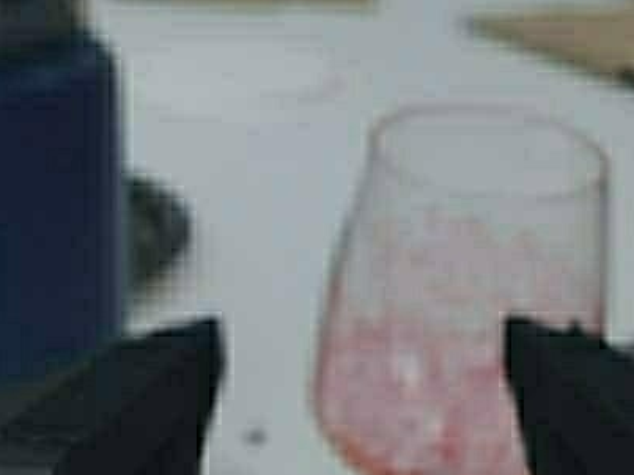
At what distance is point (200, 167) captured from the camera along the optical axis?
30.22 inches

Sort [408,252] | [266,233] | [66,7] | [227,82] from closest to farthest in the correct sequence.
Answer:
[408,252] → [66,7] → [266,233] → [227,82]

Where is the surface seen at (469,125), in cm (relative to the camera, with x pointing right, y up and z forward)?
(3.8, 2.8, 26.4)

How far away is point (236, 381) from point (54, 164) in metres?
0.16

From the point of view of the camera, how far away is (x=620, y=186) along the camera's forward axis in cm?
76.0

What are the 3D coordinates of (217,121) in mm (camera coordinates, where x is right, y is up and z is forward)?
(-79, 92, 851)

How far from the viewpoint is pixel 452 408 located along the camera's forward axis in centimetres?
24.7

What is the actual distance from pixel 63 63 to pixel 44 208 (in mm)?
61

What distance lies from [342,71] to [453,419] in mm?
755

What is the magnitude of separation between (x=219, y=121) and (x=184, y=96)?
6.2cm

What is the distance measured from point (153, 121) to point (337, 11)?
37.9 cm

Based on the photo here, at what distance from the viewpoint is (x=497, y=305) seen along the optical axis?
0.24 meters

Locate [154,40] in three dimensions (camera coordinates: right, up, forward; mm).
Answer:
(-156, 190, 1031)

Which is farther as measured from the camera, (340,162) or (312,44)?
(312,44)

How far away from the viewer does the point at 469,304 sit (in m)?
0.24

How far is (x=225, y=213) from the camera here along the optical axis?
0.70m

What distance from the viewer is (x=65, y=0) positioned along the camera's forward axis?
407mm

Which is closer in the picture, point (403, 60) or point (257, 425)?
point (257, 425)

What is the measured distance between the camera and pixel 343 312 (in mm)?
257

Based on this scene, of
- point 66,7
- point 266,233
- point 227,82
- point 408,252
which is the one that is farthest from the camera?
point 227,82

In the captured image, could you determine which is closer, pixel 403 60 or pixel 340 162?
pixel 340 162

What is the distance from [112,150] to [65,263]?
0.05m

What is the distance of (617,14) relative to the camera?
46.06 inches
